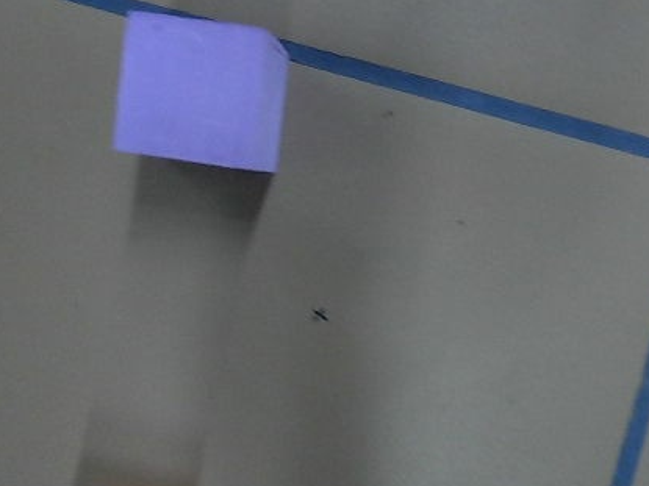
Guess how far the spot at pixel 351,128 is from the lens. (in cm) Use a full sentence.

The spot at pixel 351,128 has a depth from the camera of 36.0cm.

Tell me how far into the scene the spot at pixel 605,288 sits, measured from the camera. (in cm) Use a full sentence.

The spot at pixel 605,288 appears at a camera distance of 35.2cm.

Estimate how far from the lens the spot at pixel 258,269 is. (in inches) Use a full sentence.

The distance from the camera to the spot at pixel 258,269 is 14.6in.

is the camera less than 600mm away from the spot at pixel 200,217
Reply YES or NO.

YES

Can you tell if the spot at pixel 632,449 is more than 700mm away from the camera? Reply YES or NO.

NO

